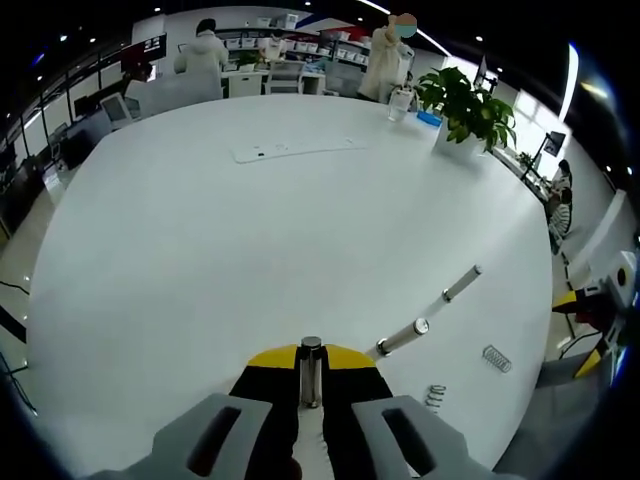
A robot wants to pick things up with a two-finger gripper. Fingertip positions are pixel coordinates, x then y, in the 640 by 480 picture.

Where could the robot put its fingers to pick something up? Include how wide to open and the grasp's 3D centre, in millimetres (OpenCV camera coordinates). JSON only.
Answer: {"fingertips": [[453, 274], [469, 294]], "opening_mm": 30, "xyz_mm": [160, 38, 187]}

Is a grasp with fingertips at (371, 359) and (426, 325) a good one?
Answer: Yes

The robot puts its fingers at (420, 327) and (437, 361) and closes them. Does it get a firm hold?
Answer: No

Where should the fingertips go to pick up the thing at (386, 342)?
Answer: [[390, 321], [409, 357]]

